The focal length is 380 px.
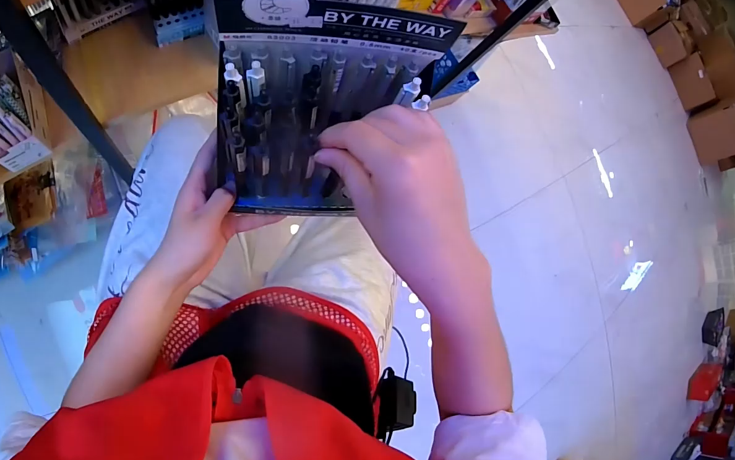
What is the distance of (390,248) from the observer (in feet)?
0.718

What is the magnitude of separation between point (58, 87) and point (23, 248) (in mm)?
708

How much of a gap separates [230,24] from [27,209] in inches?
37.65

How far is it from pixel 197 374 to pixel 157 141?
38.2 cm

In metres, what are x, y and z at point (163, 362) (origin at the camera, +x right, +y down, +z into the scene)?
(-0.216, 0.147, 0.355)

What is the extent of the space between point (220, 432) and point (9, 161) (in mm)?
488

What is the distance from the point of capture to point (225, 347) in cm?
36.6

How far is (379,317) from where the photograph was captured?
509 millimetres

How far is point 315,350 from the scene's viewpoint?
16.26 inches

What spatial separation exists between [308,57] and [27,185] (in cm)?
95.4

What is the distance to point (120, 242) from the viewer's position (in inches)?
16.88

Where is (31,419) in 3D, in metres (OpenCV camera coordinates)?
(-0.272, 0.167, 0.198)

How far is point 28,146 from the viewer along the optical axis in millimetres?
359

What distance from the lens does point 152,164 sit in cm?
46.0

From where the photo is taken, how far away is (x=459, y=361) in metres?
0.271

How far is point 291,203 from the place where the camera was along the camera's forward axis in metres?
0.321

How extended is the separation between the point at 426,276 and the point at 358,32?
6.27 inches

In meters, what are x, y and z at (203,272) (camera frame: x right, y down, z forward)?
(-0.143, 0.038, 0.312)
